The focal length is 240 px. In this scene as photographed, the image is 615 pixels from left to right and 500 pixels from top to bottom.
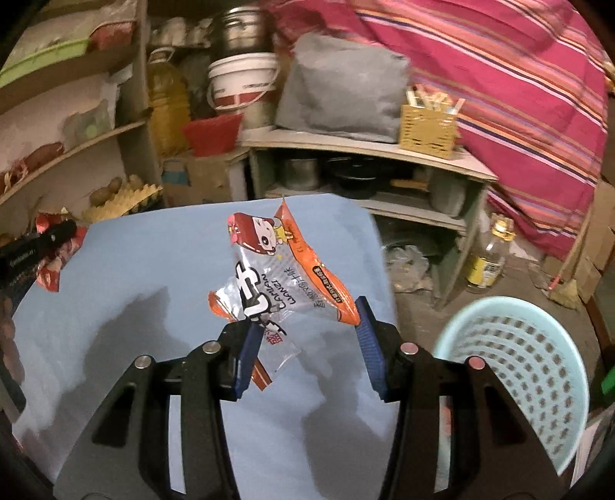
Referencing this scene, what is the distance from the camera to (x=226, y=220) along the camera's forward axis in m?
0.40

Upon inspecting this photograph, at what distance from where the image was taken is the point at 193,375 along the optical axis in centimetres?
5.8

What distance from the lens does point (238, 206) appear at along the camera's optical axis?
1.448ft

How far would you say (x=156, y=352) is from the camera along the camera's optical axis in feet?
0.64

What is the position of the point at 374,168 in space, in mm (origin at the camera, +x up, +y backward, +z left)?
(251, -730, -220)

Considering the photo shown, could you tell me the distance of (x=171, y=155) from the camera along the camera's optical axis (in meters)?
0.78

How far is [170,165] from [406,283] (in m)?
0.99

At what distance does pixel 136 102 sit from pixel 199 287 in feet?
2.56

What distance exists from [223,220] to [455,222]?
664 millimetres

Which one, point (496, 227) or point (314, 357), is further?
point (496, 227)

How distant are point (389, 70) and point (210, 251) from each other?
657 millimetres

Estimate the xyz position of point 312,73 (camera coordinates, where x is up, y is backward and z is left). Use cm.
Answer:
(53.8, -60.1, -1.6)

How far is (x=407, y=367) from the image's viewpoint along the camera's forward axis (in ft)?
0.22

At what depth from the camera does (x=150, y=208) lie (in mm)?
733

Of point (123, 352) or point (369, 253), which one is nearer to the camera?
point (123, 352)

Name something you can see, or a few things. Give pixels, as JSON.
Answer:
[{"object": "clear-and-orange packet", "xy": [281, 277]}, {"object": "mint basket", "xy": [519, 369]}]

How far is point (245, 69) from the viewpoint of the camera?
0.69 meters

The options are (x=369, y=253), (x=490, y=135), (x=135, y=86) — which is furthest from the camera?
(x=490, y=135)
